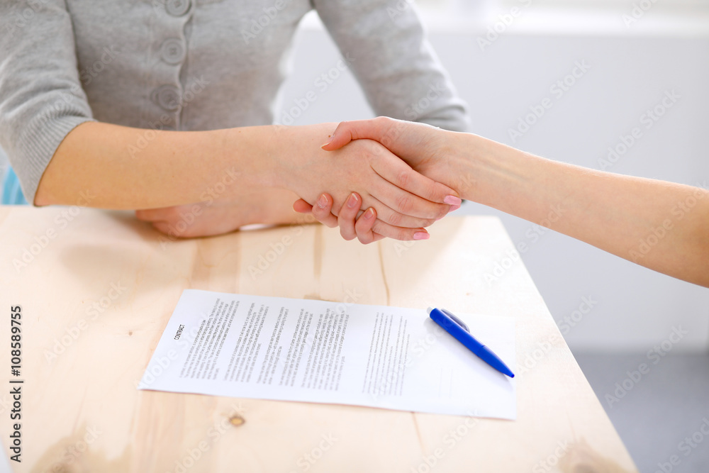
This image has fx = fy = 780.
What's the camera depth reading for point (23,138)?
78.4cm
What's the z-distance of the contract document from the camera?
64.1cm
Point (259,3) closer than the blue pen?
no
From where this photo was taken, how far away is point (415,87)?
93.7cm
